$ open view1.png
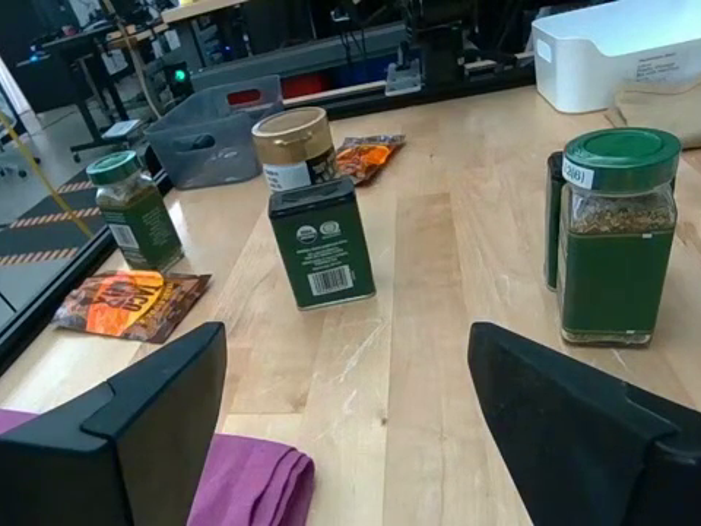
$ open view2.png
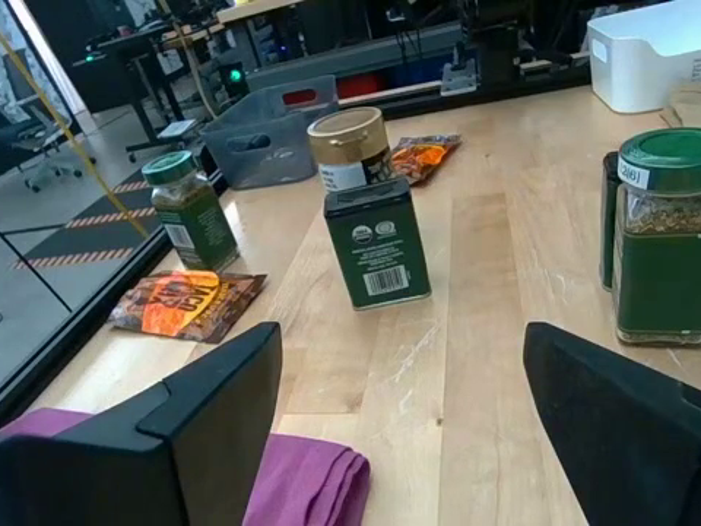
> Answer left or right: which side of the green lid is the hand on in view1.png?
Left
